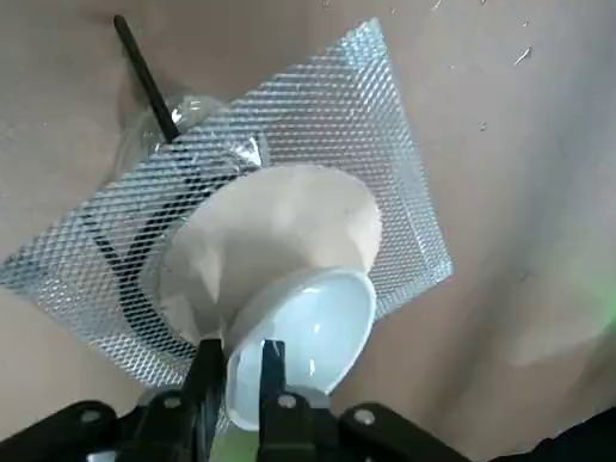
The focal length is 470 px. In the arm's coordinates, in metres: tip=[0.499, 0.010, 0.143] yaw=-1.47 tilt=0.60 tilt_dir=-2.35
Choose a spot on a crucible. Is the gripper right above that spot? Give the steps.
Crucible: pixel (315, 325)
Spot straight below the gripper: (245, 364)
Offset right in the picture ≈ 0.027 m
Offset up in the picture ≈ 0.006 m
Picture right, in the arm's axes = (cos(yaw), sin(yaw)) = (cos(-1.47), sin(-1.47)) = (0.101, -0.995)
Picture up, in the arm's axes = (-sin(yaw), cos(yaw)) = (0.995, 0.101)
Move = offset right × picture right + offset up × picture up = 0.027 × (0.101, -0.995) + 0.006 × (0.995, 0.101) = (0.009, -0.026) m
Target = tip + move = (0.499, 0.010) + (0.009, -0.026) = (0.508, -0.016) m
Length of the move = √(0.009² + (-0.026)²) = 0.028 m
Lined up (within 0.02 m)? 0.028 ≥ 0.02, so no
